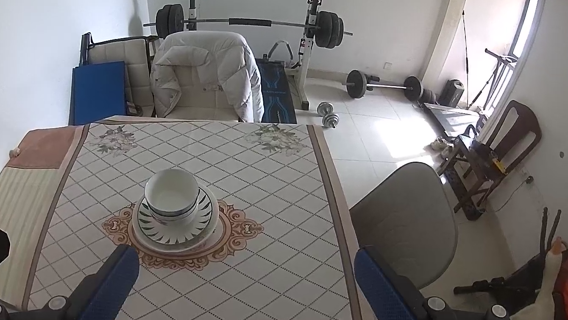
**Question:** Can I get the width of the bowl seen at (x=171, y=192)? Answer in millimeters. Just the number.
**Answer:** 114

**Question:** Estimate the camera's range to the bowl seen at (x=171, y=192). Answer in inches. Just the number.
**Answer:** 21.3

